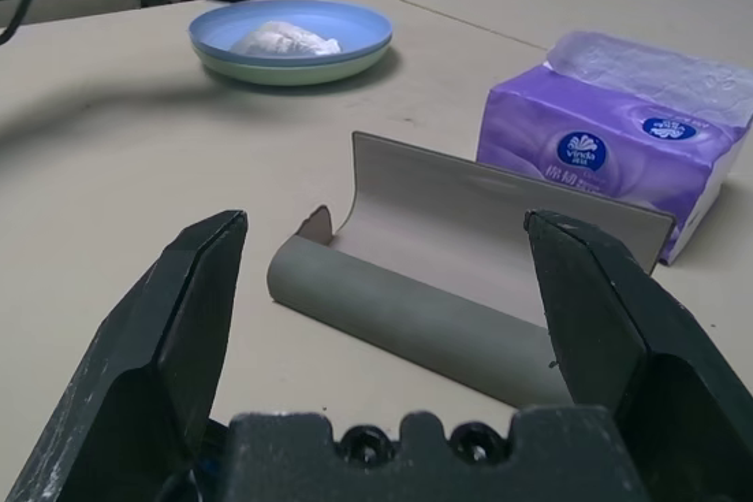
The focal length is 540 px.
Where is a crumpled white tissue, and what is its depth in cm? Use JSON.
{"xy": [287, 38], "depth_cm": 44.7}
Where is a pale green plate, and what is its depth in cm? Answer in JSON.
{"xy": [309, 70], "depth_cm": 43.8}
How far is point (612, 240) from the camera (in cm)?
10.2
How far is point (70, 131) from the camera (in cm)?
39.0
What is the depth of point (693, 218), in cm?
26.6
